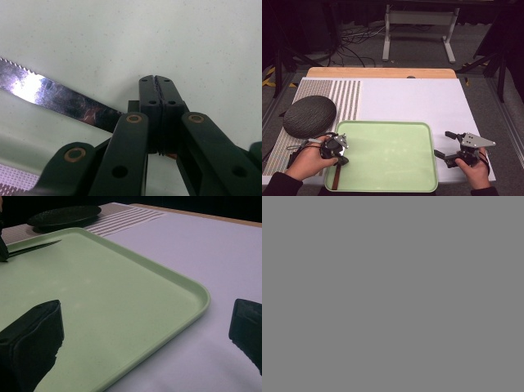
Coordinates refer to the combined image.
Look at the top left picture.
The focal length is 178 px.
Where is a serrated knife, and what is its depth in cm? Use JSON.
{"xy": [41, 92], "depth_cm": 9.6}
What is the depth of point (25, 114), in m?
0.095
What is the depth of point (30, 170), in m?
0.089
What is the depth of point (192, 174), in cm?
6.7
